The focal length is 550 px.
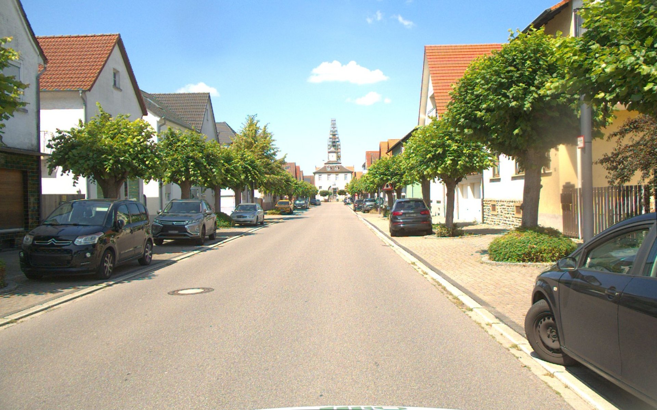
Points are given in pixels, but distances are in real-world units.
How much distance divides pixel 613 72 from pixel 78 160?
14.6 metres

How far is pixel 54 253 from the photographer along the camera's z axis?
36.3 feet

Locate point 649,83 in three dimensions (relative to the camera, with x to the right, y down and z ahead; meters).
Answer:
(3.19, -1.14, 5.58)

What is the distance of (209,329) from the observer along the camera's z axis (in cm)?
657

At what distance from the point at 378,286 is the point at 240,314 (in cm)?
326

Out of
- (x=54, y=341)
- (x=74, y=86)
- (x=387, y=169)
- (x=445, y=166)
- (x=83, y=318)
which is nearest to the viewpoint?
(x=54, y=341)

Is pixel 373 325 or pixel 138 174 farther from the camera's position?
pixel 138 174

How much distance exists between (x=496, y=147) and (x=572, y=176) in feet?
22.7

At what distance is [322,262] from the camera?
13668mm

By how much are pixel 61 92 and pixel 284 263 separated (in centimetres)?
1503

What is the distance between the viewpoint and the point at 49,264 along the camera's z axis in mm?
11061

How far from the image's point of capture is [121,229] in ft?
40.3

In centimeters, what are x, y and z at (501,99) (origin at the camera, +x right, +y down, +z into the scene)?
(353, -205, 1162)

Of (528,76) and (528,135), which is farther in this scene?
(528,135)

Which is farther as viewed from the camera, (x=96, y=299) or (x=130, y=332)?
(x=96, y=299)

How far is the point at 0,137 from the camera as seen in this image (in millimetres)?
11530

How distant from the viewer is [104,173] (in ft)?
56.0

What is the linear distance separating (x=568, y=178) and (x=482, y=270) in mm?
8961

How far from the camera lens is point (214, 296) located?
29.3ft

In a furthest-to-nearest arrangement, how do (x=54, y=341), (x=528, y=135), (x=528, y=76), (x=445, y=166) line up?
(x=445, y=166) → (x=528, y=135) → (x=528, y=76) → (x=54, y=341)

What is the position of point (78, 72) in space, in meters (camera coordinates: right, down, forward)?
(-11.03, -5.32, 23.88)

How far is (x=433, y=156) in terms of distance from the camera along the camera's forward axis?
21.1 m

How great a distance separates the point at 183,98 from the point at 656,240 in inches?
1679
